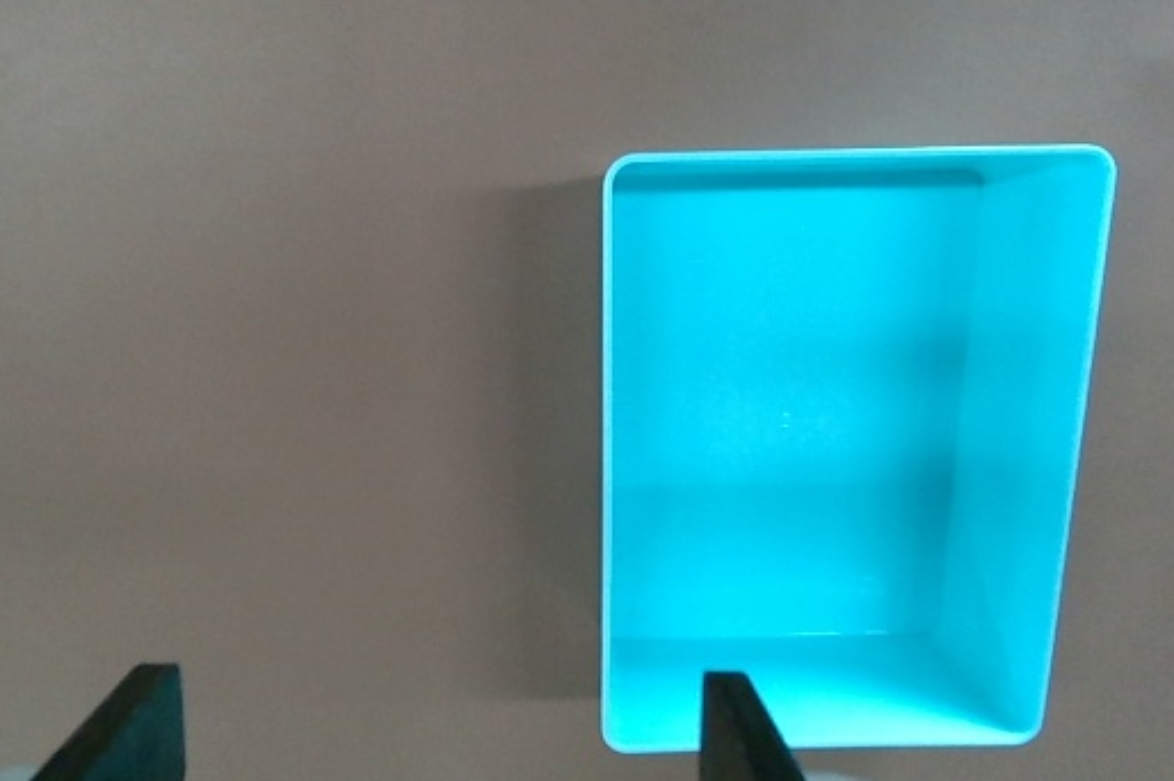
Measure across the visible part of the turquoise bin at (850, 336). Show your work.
Physical span ≈ 25.2 cm
Opposite edges: (604, 449), (1076, 449)
Apparent span = 1076 - 604 = 472 px
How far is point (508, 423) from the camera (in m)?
0.543
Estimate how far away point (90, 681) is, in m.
0.587
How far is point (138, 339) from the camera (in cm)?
53.3
